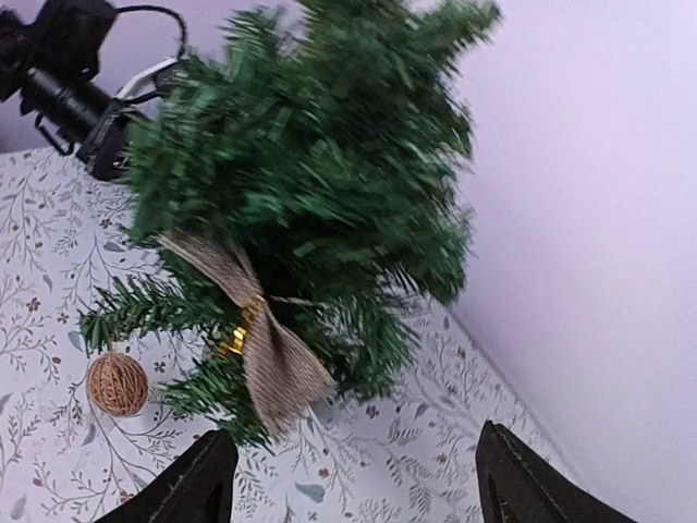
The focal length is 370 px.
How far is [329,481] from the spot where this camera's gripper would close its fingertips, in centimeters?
30.3

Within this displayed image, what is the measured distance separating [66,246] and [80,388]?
0.204 m

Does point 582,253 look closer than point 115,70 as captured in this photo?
Yes

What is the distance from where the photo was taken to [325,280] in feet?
0.537

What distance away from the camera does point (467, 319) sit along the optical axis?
1.962ft

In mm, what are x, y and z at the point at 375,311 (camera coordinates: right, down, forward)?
(14, 29, 210)

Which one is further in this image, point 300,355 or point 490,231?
point 490,231

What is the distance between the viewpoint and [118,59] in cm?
52.1

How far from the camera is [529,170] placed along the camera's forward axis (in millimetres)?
477

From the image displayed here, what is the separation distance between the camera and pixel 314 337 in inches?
6.77

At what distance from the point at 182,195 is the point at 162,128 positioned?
0.030 metres

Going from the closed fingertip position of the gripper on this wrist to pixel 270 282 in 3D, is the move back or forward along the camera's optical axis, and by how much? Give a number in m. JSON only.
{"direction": "forward", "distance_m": 0.071}

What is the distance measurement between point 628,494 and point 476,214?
0.529 metres

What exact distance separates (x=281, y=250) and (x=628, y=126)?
1.504 ft

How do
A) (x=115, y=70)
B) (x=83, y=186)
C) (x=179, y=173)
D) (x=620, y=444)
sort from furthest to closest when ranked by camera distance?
(x=115, y=70)
(x=83, y=186)
(x=620, y=444)
(x=179, y=173)

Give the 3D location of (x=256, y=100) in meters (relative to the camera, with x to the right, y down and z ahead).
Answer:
(-0.039, -0.065, 0.141)

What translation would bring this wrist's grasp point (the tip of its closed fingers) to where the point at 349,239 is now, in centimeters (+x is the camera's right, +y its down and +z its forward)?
(-0.2, -6.0, 5.3)

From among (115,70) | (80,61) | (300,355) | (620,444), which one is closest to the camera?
(300,355)

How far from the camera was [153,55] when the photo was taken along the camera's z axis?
55.7 centimetres

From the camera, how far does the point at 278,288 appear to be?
165mm

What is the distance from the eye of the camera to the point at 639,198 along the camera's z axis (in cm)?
36.4

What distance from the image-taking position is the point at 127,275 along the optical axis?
40.9 centimetres

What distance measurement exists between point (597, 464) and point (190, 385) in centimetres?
59.7

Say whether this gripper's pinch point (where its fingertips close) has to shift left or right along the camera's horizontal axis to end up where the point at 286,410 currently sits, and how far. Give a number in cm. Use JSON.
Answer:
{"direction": "left", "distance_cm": 2.7}

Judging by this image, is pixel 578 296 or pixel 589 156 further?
pixel 578 296

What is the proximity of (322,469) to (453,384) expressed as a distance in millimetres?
232

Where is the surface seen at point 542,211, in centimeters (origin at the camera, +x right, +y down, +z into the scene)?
(27.2, -6.7, 47.3)
